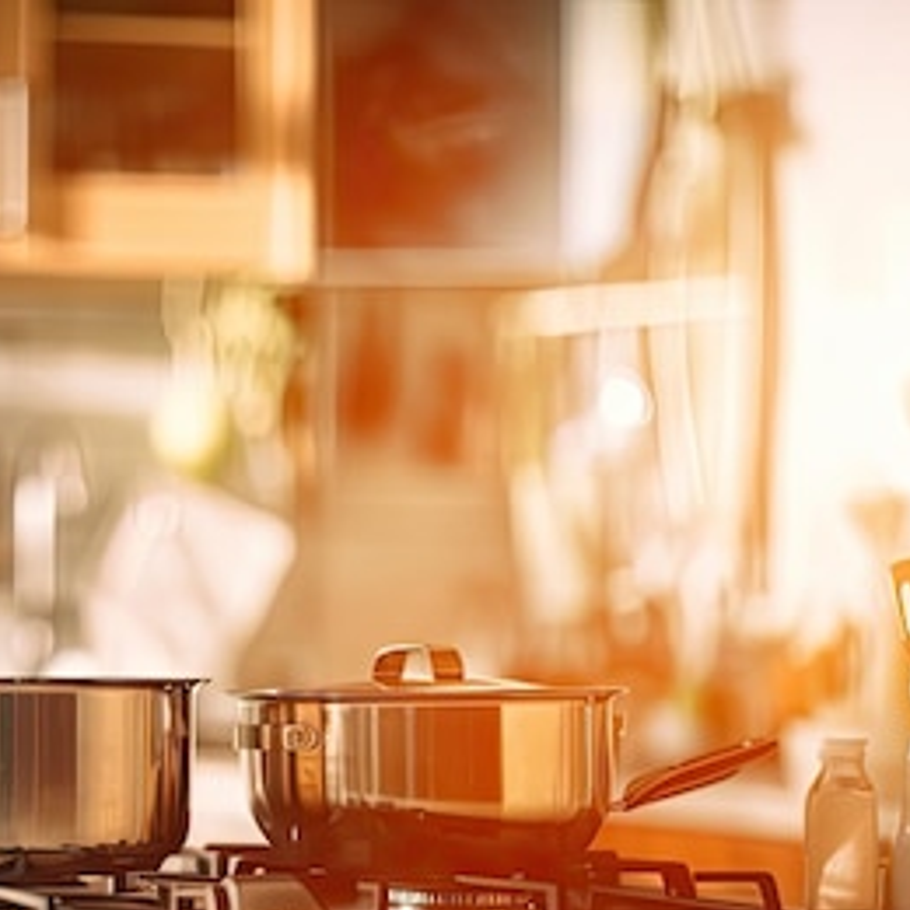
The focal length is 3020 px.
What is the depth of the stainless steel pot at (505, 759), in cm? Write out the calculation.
Endpoints: (243, 762), (776, 749)
Physical size ≈ 30.0 cm
Apparent size = sqrt((776 - 243)^2 + (762 - 749)^2) = 533 px
Depth = focal length * physical size / apparent size = 3020 * 30.0 / 533 = 170.0 cm
